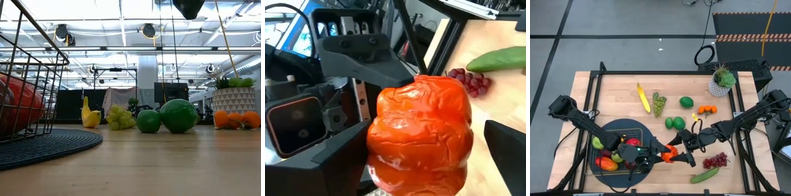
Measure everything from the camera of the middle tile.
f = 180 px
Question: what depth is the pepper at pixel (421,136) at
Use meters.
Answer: ~0.080 meters

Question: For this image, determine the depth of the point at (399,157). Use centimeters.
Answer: ~8.2 centimeters

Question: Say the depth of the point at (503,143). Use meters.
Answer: ~0.083 meters

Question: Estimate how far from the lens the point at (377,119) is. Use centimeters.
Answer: ~9.6 centimeters

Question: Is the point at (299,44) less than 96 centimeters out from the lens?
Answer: nope

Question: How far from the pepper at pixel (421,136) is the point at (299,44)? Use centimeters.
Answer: ~146.1 centimeters

